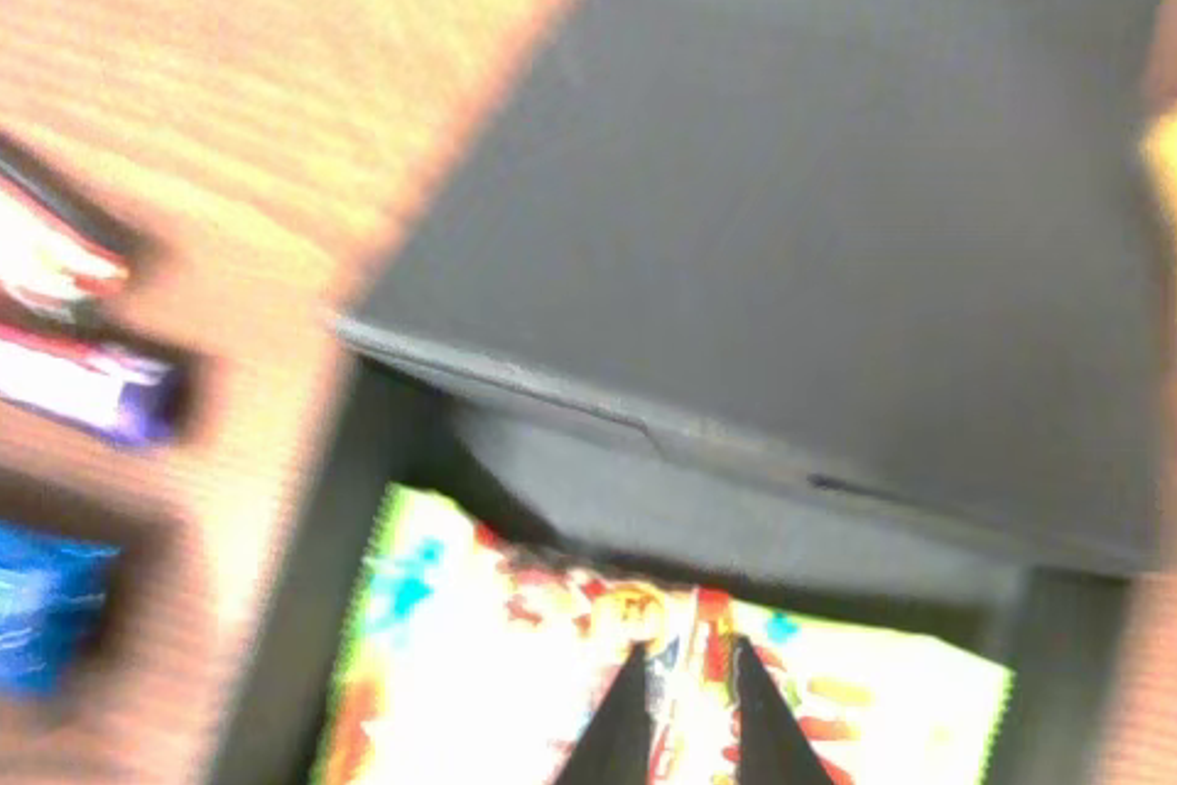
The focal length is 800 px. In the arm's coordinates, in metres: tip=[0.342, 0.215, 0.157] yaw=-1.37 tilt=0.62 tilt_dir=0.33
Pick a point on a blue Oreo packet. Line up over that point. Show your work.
Blue Oreo packet: pixel (6, 582)
Where the gripper would land: (725, 611)
Gap right in the image ≈ -0.224 m
Gap up in the image ≈ 0.006 m
Image right, in the arm's axes = (cos(yaw), sin(yaw)) = (cos(-1.37), sin(-1.37)) = (0.199, -0.980)
Image up, in the arm's axes = (-sin(yaw), cos(yaw)) = (0.980, 0.199)
Move = gap right × image right + gap up × image up = -0.224 × (0.199, -0.980) + 0.006 × (0.980, 0.199) = (-0.039, 0.221) m
Goal = tip + move = (0.342, 0.215) + (-0.039, 0.221) = (0.303, 0.436) m
Distance to move = √((-0.039)² + 0.221²) = 0.224 m
Lined up before moving (within 0.02 m)? 0.224 ≥ 0.02, so no
